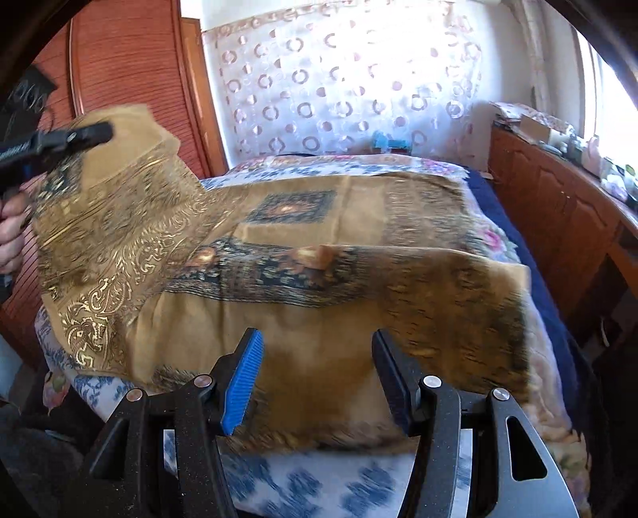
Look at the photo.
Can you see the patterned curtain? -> yes
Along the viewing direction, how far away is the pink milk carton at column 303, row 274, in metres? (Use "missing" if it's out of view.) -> missing
